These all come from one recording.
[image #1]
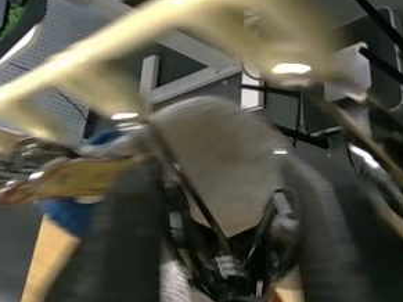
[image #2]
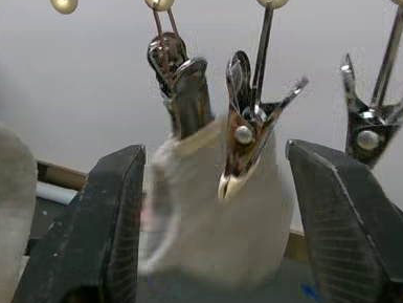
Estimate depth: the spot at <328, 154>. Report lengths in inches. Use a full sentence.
The spot at <328, 154> sits 3.6 inches from the camera.

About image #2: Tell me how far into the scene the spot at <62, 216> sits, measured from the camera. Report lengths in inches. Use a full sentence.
The range from the camera to the spot at <62, 216> is 2.9 inches.

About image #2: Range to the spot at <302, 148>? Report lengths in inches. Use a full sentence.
The picture puts the spot at <302, 148> at a depth of 4.0 inches.

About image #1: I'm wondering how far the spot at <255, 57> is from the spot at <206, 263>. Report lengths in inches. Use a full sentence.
Measured in 3D, the distance from the spot at <206, 263> to the spot at <255, 57> is 1.7 inches.

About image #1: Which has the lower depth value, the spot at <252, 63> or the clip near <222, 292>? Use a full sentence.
Out of the spot at <252, 63> and the clip near <222, 292>, closest to the camera is the spot at <252, 63>.

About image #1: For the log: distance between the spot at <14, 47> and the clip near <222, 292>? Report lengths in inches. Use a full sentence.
The segment joining the spot at <14, 47> and the clip near <222, 292> has a length of 39.1 inches.

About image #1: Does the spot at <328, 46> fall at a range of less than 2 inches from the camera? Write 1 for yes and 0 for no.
0

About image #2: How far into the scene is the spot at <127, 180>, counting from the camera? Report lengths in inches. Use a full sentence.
Seen from the camera, the spot at <127, 180> lies at a depth of 3.2 inches.

